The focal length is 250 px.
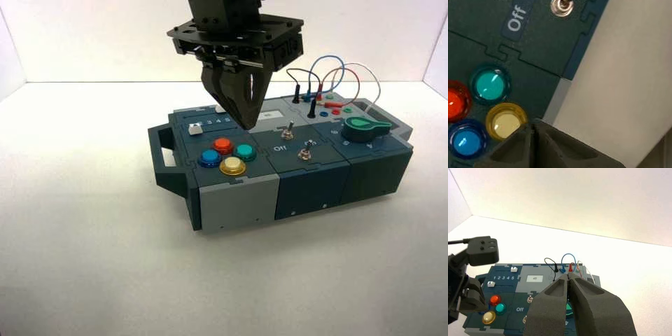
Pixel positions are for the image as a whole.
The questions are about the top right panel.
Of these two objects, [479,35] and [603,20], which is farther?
[603,20]

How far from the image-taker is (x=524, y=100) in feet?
0.65

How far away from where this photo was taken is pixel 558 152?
9.4 cm

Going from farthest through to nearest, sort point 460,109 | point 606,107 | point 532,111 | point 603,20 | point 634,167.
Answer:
point 634,167
point 606,107
point 603,20
point 532,111
point 460,109

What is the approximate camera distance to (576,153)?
9.5 centimetres

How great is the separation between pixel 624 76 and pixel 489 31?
0.19m

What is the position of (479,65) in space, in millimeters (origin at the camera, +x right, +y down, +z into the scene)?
(-60, -14, 181)

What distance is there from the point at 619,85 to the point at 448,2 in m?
0.22

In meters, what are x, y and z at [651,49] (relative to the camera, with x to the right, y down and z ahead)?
(0.105, -0.040, 0.319)

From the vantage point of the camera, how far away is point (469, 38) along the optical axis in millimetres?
177

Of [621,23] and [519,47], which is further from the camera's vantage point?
[621,23]

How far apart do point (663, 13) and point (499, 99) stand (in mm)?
225

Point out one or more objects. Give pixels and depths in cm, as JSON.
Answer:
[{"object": "green button", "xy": [489, 85], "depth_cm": 17.8}, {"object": "yellow button", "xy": [505, 121], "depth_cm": 18.9}]

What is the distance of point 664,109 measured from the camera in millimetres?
342

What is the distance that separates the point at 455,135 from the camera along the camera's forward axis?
180mm

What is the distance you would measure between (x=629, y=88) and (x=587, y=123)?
65 mm

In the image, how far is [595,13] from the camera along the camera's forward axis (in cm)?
20.2

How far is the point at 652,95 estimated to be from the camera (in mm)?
333
